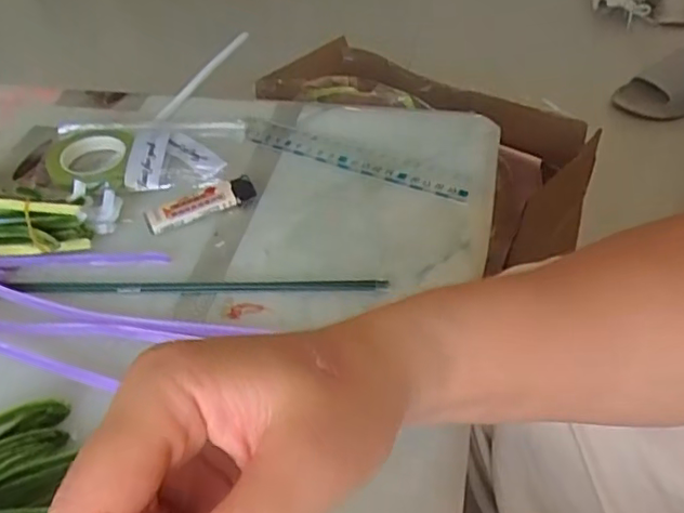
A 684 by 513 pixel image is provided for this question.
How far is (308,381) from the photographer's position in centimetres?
17.6

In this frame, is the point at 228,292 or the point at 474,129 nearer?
the point at 228,292

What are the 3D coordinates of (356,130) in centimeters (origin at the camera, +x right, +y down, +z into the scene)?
(1.2, -10.1, 51.6)

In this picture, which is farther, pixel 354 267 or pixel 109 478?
pixel 354 267

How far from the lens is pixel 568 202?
68.5 centimetres

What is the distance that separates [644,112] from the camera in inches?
47.66

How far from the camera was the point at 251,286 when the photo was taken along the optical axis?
40.8 centimetres

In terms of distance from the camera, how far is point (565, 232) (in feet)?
2.341

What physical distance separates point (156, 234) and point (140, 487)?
0.305 metres

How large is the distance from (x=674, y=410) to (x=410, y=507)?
0.124 metres

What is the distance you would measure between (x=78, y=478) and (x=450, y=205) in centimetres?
33.4

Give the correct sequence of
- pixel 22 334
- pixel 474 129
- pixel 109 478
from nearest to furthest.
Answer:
pixel 109 478 → pixel 22 334 → pixel 474 129

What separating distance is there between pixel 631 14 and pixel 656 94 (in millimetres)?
411

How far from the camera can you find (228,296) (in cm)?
40.6

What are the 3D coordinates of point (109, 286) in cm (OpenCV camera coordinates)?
(-15.0, 1.9, 41.7)

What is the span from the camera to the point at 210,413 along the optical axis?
172 mm

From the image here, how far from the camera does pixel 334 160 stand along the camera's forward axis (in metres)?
0.491

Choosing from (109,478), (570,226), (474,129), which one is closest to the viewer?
(109,478)

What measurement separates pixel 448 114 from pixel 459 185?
0.309 ft

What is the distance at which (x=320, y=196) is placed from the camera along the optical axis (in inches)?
18.44

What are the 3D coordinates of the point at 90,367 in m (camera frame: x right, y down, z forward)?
(-0.145, 0.064, 0.371)

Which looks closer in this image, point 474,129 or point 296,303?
point 296,303

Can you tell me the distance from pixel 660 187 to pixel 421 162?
3.438ft
